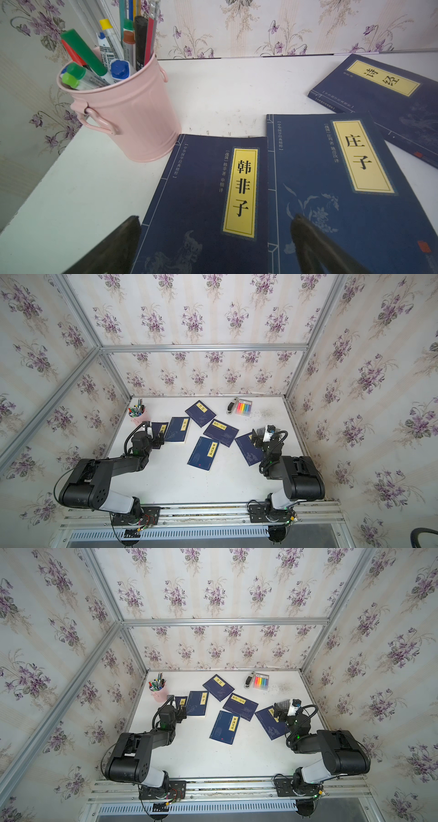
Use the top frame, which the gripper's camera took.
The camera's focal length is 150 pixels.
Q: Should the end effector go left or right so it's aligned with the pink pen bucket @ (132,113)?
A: To center on the pink pen bucket @ (132,113), the arm must translate left.
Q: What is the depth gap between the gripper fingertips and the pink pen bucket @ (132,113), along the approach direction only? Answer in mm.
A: Along the gripper's pointing direction, the pink pen bucket @ (132,113) lies ahead of the fingertips by 92 mm.
